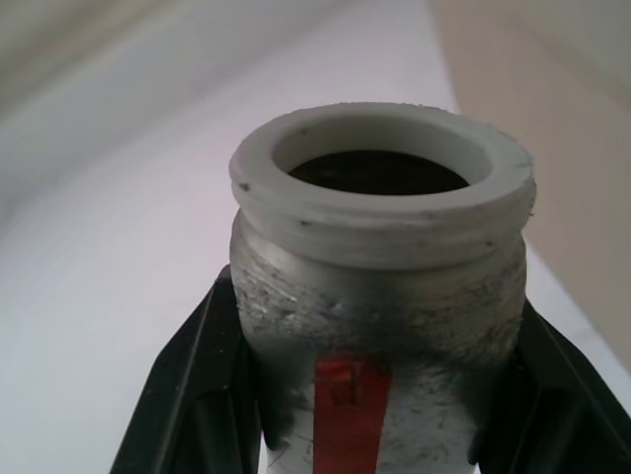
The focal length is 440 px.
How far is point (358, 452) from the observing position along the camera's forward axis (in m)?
0.07

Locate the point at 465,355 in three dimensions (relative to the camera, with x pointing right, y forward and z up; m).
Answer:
(0.021, 0.060, -0.016)

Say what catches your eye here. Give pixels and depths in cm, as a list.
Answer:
- jar (379, 306): 5.6 cm

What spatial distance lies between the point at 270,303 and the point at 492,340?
32mm

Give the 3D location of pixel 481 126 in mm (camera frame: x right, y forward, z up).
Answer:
(26, 68, 17)

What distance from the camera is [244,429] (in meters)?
0.07

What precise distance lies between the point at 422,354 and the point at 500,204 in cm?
2.2

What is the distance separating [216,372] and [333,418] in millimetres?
18

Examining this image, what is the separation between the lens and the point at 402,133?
0.07 metres

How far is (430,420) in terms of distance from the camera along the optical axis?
0.213 ft

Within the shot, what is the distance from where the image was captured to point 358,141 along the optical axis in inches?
2.78

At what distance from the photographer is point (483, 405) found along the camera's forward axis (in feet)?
0.22

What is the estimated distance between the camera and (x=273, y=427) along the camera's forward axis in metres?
0.07

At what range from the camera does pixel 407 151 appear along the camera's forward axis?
0.07 m

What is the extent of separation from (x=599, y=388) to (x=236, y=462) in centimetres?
5.5
